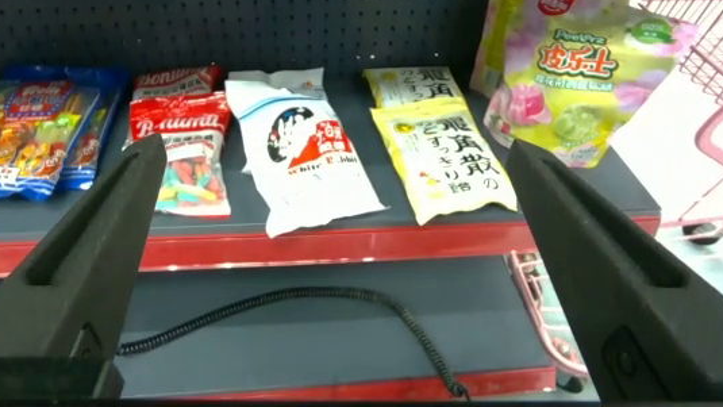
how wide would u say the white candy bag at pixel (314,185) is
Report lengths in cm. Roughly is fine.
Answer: 11 cm
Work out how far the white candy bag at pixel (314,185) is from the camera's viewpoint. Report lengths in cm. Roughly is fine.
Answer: It's about 46 cm away.
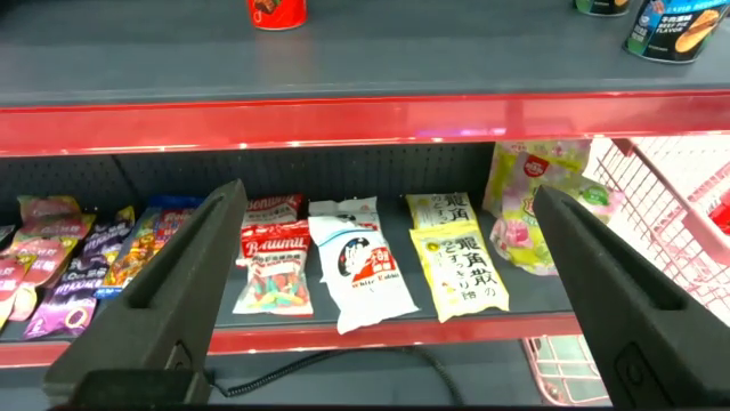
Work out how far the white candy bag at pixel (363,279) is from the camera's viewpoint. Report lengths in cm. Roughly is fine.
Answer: It's about 59 cm away.
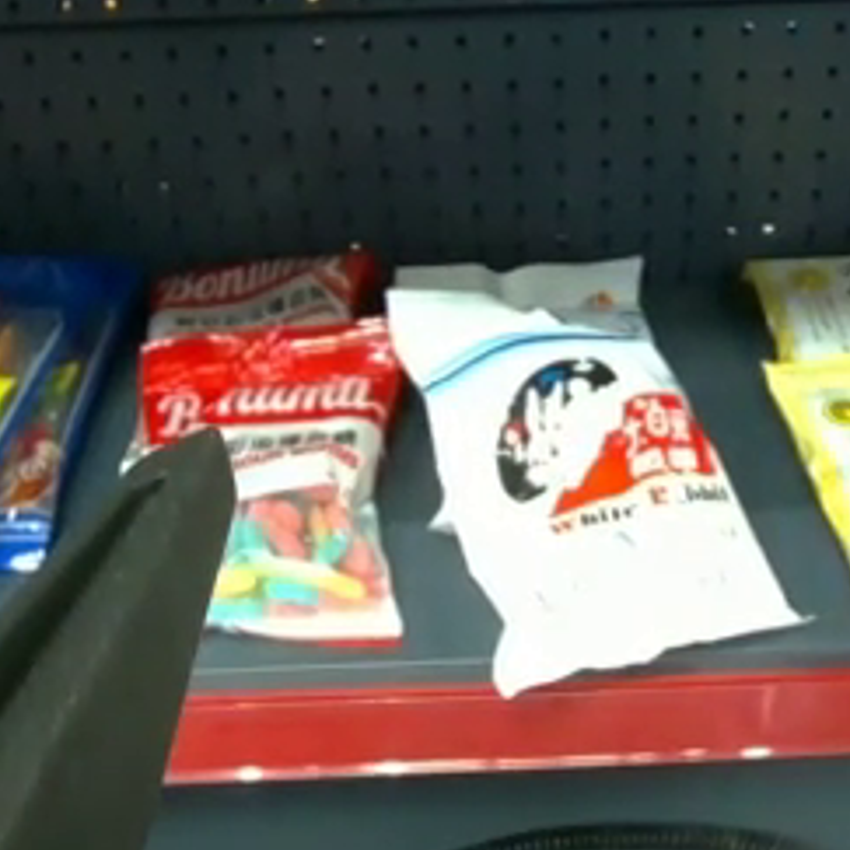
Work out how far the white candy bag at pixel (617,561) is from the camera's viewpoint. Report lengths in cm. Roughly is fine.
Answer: It's about 46 cm away.
